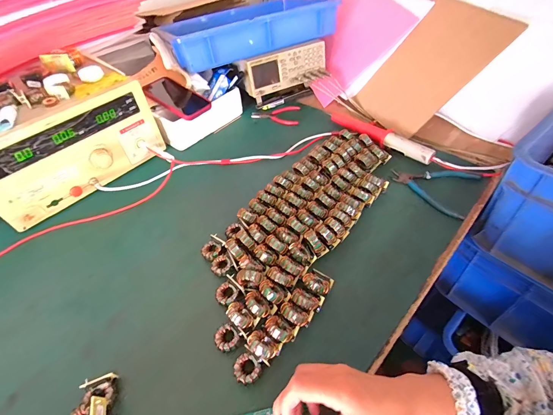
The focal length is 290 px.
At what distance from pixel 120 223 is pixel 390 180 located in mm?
505

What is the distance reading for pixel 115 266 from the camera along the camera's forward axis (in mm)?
479

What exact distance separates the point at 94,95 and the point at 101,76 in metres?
0.068

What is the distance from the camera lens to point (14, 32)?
1.987 feet

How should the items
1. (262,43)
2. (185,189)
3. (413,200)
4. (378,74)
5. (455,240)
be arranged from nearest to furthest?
(455,240), (413,200), (185,189), (262,43), (378,74)

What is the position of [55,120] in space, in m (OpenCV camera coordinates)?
(-0.372, -0.146, 0.495)

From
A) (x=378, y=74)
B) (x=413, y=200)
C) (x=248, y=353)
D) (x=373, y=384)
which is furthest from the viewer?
(x=378, y=74)

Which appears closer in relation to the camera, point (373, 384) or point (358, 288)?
point (373, 384)

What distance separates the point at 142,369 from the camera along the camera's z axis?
37.3cm

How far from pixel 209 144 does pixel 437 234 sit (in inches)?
20.05

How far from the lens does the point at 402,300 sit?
406mm

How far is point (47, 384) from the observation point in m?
0.363

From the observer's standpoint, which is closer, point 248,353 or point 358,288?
point 248,353

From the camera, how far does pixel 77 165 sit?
0.584 m

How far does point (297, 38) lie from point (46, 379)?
80.9 centimetres

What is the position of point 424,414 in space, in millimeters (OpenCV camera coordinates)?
(139, 194, 277)

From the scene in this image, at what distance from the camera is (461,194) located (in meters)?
0.529

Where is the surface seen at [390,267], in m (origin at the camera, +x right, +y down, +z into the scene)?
(0.170, 0.089, 0.439)

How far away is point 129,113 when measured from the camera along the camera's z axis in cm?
57.4

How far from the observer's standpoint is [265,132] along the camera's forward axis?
70.5 centimetres

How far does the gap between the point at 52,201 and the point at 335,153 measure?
1.777ft

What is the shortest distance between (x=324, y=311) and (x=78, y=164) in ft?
1.786

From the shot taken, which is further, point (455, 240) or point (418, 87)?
point (418, 87)
